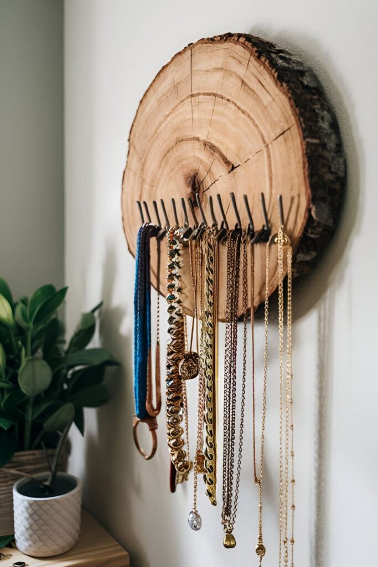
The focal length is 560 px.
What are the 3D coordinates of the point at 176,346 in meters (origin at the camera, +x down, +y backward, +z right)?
(0.10, -0.91, -0.02)

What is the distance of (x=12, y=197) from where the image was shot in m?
1.67

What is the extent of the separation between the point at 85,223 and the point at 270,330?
2.90 feet

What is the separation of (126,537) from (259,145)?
0.98 m

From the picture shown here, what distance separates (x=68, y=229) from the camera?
1713mm

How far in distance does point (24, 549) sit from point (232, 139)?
96 cm

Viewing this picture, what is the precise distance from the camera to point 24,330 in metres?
1.41

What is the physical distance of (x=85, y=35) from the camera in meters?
1.53

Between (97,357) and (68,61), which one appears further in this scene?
(68,61)

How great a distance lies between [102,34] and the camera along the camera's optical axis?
56.2 inches

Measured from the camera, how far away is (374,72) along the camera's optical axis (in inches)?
25.3

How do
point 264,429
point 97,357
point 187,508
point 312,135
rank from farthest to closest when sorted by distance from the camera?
point 97,357 > point 187,508 > point 264,429 > point 312,135

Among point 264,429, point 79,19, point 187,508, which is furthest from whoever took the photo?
point 79,19

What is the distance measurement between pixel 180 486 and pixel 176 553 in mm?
142

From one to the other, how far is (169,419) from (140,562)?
525 millimetres

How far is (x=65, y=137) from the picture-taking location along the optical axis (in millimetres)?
1722

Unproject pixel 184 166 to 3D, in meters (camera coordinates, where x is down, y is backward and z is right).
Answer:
(-0.20, -0.94, -0.01)

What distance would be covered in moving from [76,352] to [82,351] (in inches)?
0.9

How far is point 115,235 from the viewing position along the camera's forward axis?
136 centimetres

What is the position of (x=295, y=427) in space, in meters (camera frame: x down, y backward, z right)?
(0.20, -0.77, 0.15)

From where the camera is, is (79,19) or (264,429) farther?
(79,19)

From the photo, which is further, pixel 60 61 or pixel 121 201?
pixel 60 61

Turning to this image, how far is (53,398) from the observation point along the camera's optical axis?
135 cm
